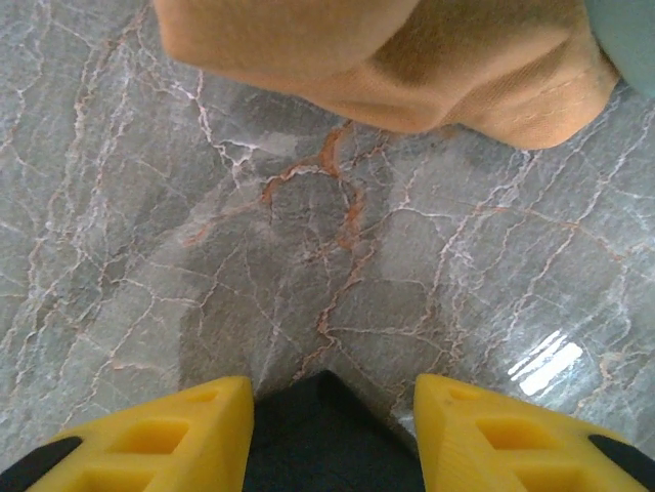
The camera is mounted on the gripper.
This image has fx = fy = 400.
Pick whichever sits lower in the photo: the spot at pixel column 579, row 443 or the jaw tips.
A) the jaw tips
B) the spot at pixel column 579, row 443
B)

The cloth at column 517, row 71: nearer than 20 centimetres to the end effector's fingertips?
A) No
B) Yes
B)

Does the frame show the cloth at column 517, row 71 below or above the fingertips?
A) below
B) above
B)

